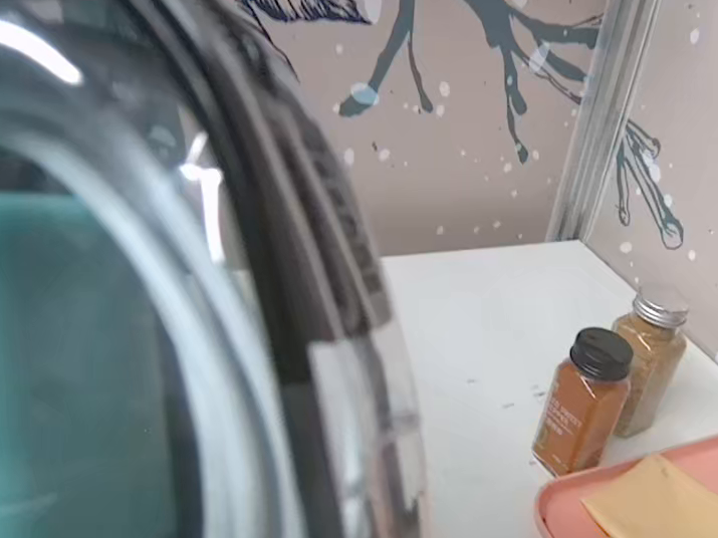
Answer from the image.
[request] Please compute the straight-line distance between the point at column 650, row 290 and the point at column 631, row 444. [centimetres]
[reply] The distance of the point at column 650, row 290 from the point at column 631, row 444 is about 12.0 centimetres.
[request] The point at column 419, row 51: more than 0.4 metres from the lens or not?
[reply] Yep.
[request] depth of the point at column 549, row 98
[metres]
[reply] Along the camera's viewing axis, the point at column 549, row 98 is 0.784 metres out.
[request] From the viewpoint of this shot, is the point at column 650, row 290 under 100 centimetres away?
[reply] Yep.
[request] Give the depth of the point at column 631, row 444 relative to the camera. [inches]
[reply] Looking through the camera, the point at column 631, row 444 is about 20.3 inches away.
